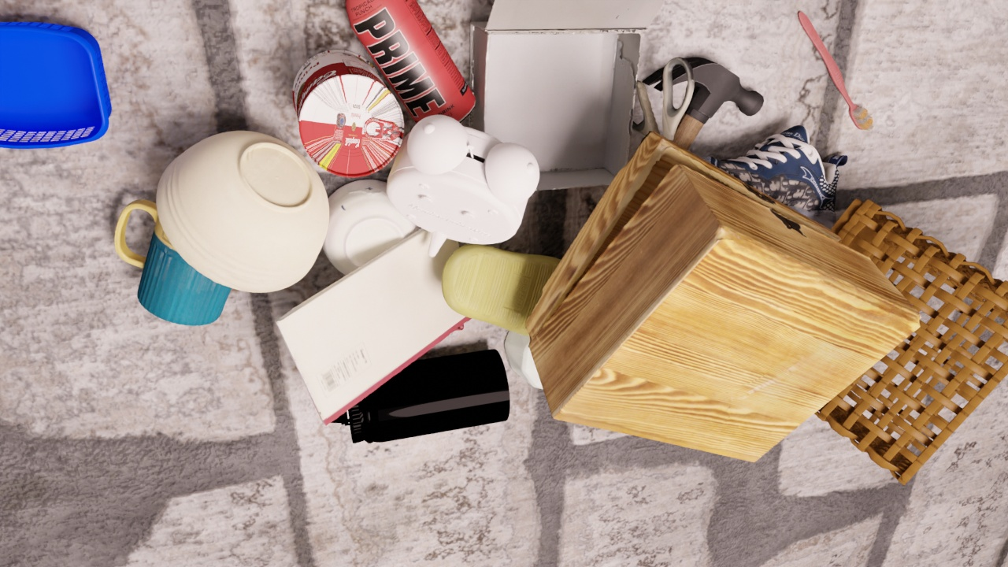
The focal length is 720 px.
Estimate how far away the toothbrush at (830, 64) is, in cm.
83.3
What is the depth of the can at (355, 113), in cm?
64.4
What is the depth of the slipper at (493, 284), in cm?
78.9
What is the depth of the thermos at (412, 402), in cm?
82.7
